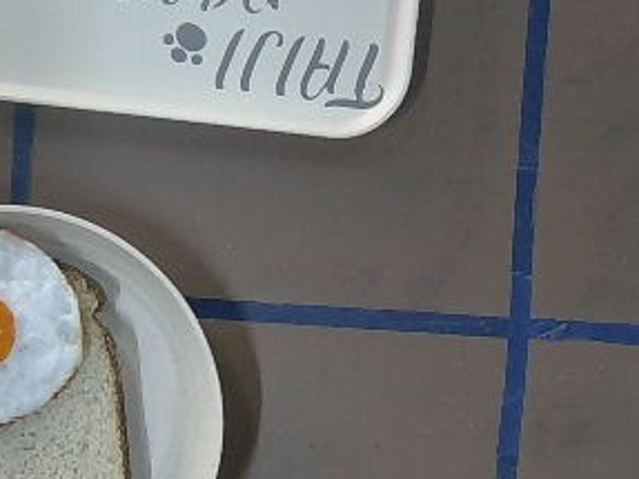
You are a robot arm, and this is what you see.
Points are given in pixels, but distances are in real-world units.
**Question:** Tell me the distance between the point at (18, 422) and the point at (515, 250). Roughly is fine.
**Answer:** 248 mm

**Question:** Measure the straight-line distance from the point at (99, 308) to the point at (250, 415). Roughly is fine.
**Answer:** 88 mm

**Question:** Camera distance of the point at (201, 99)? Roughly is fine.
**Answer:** 502 mm

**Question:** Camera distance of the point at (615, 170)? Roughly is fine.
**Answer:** 488 mm

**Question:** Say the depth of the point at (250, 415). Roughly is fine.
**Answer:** 502 mm

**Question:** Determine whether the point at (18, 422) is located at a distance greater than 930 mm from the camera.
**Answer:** no

